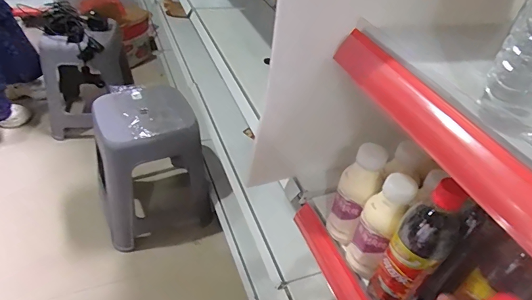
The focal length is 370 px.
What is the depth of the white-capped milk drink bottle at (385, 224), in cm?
51.8
